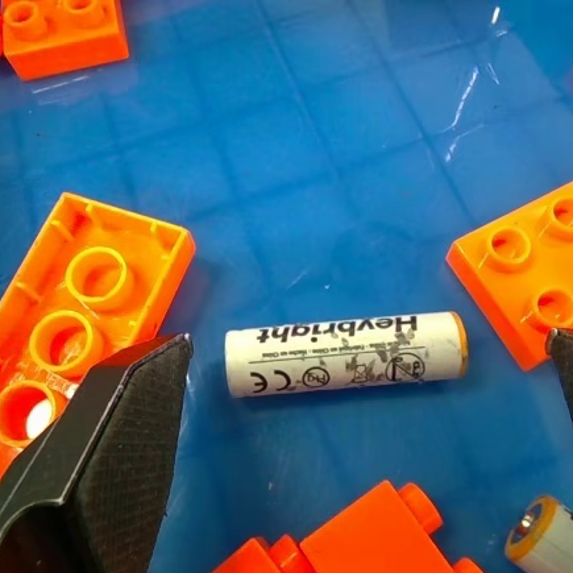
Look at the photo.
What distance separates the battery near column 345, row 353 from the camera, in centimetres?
About 10.5 centimetres.
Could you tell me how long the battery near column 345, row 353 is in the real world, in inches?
About 1.9 inches.
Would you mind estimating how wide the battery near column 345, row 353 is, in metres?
About 0.014 metres.
